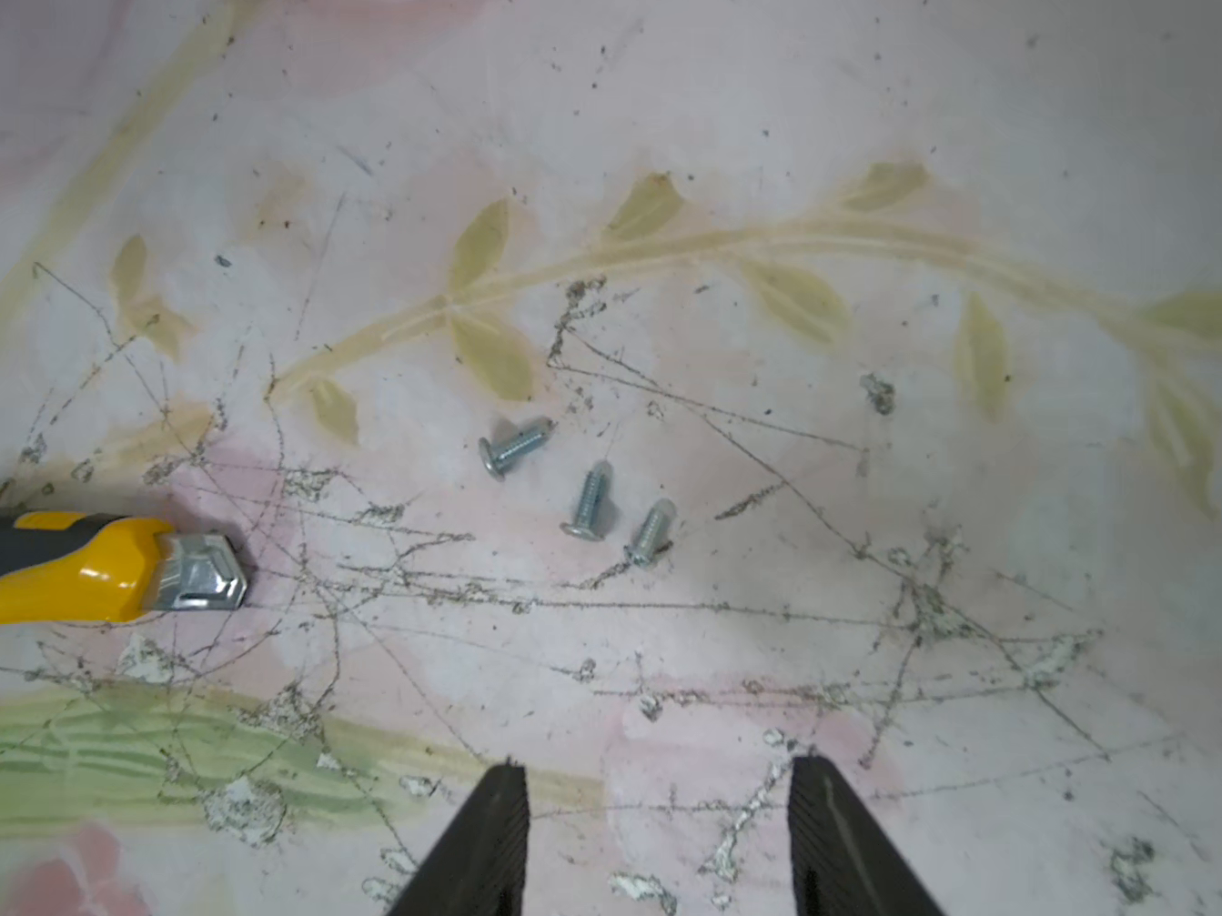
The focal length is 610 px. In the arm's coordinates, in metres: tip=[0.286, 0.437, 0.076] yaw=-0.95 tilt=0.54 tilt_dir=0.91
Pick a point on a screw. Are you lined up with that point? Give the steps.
Screw: at (590, 498)
Going straight down, the gripper lands at: (693, 677)
Gap right in the picture: about -0.026 m
Gap up in the picture: about 0.042 m
Picture right, in the arm's axes = (cos(yaw), sin(yaw)) = (cos(-0.95), sin(-0.95)) = (0.582, -0.813)
Picture up, in the arm's axes = (-sin(yaw), cos(yaw)) = (0.813, 0.582)
Move = gap right * picture right + gap up * picture up = -0.026 * (0.582, -0.813) + 0.042 * (0.813, 0.582) = (0.019, 0.046) m
Goal = tip + move = (0.286, 0.437) + (0.019, 0.046) = (0.305, 0.483) m
Length of the move = sqrt(0.019^2 + 0.046^2) = 0.050 m
Lined up (within 0.02 m)? 0.050 >= 0.02, so no
